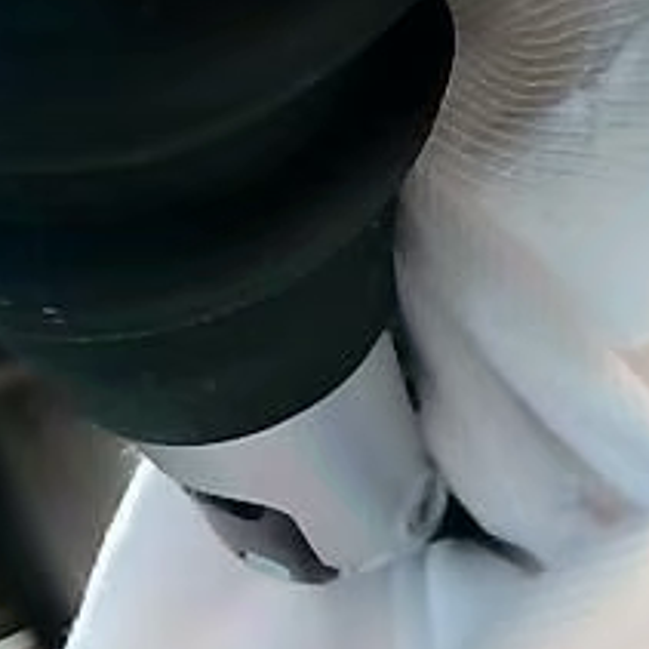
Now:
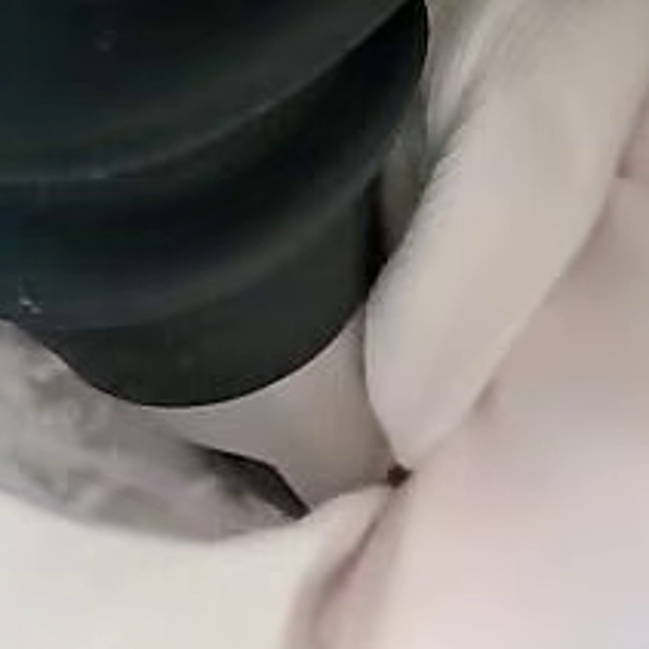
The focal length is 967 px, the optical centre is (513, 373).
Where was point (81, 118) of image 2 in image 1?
on the gripper
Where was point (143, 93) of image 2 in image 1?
on the gripper
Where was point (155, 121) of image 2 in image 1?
on the gripper
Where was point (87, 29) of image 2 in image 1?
on the gripper
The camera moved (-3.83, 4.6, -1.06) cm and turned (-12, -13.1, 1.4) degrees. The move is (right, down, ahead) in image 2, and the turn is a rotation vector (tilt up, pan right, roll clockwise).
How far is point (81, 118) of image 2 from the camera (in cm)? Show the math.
In image 1: it moves with the camera, so can't triangulate
Depth ≈ 6.3 cm
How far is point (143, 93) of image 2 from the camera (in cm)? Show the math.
In image 1: it moves with the camera, so can't triangulate
Depth ≈ 6.3 cm
